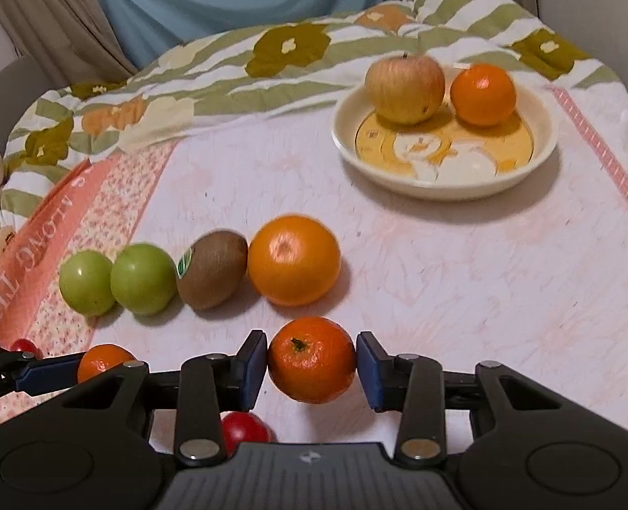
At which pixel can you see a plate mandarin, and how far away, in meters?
(483, 95), 0.275 meters

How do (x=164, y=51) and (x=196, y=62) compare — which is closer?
(x=196, y=62)

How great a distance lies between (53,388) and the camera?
0.15 meters

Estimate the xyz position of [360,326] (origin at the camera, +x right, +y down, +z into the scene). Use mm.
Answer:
(28, 43, 224)

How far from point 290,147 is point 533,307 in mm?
266

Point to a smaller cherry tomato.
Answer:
(22, 345)

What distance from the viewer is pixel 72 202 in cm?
42.3

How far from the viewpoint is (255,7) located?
4.238 feet

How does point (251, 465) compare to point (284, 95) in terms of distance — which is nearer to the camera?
point (251, 465)

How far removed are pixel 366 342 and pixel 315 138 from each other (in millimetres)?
276

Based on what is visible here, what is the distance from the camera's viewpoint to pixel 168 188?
1.231 feet

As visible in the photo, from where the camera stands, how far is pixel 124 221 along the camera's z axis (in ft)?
1.19

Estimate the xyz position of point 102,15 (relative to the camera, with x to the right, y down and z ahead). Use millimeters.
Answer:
(-888, -1009, 1155)

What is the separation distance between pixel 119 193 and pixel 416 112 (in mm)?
341

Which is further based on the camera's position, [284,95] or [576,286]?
[284,95]

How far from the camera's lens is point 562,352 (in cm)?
17.7

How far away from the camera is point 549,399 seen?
0.227 feet

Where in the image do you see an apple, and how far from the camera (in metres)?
(404, 87), 0.287 metres

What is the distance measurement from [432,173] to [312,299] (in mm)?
142

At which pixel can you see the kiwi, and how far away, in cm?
(213, 271), 23.2 cm

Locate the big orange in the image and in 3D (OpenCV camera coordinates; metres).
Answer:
(294, 259), at (-0.011, 0.002, 0.219)

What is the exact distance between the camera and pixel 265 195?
324mm

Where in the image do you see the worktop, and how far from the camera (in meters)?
(480, 294), 0.216 meters
